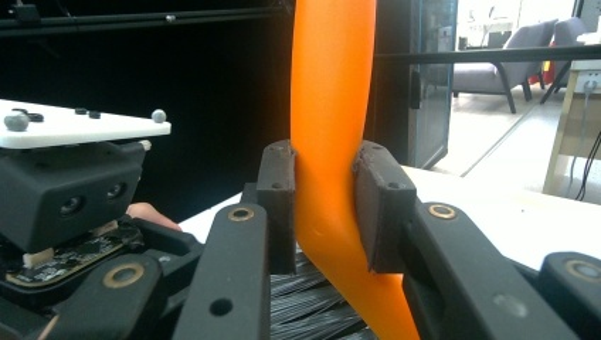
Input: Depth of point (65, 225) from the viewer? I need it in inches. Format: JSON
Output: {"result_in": 4.7}
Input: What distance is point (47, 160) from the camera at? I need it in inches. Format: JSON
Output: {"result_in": 4.5}
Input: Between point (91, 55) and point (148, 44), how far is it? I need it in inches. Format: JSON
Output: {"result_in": 6.7}
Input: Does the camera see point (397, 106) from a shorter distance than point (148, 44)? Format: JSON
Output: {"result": false}
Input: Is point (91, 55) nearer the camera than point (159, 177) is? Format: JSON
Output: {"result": true}
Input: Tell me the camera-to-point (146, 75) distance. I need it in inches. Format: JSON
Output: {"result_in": 40.3}
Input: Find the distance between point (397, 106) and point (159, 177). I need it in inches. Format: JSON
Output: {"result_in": 42.9}
